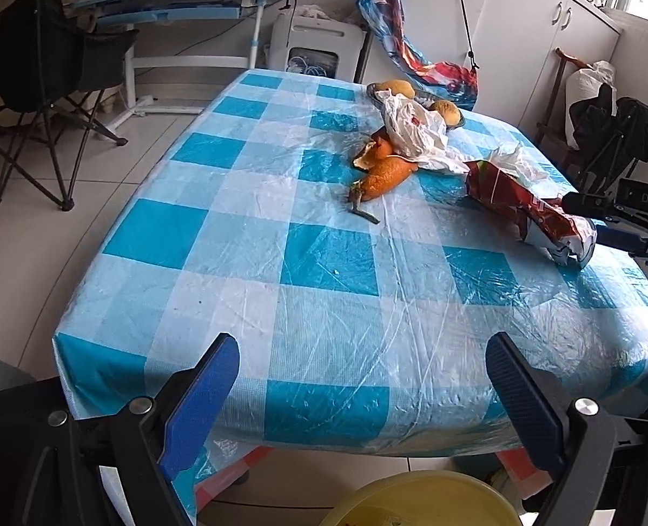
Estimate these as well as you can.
(1) The pale yellow plastic basin near (466, 517) nearer to the lens than the point at (513, 301)?
Solution: no
(2) The point at (259, 85) nearer to the lens than the desk near (277, 240)?
Solution: no
(3) The point at (234, 351) nearer to the lens than the point at (519, 93)?
Solution: yes
(4) The point at (266, 304) nearer to the lens than the point at (561, 21)?
Solution: yes
(5) Where along the depth axis is the point at (259, 205), counting from the camera (m)?
Solution: 0.224 metres
(6) What's the straight distance from the desk near (277, 240) over to the pale yellow plastic basin near (466, 517) (m)?
Solution: 0.367 metres
(7) I need the actual distance from the point at (561, 21) to the point at (513, 301), not the on-screen one. (in m)
Solution: 1.557 metres
